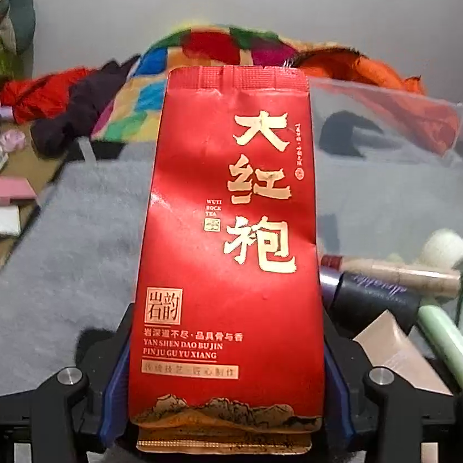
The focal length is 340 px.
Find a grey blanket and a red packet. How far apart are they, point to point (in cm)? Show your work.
Grey blanket: pixel (65, 282), depth: about 17.7 cm
Red packet: pixel (227, 342), depth: about 8.7 cm
Difference in the image plane: about 9.3 cm
Depth difference = 17.7 - 8.7 = 9.0 cm
Distance = sqrt(difference in the image plane^2 + depth difference^2) = sqrt(9.3^2 + 9.0^2) = 12.9 cm
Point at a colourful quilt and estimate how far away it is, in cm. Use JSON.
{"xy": [132, 115], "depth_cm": 62.0}
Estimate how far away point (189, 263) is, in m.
0.10
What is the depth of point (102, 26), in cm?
147.3
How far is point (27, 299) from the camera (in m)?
0.17
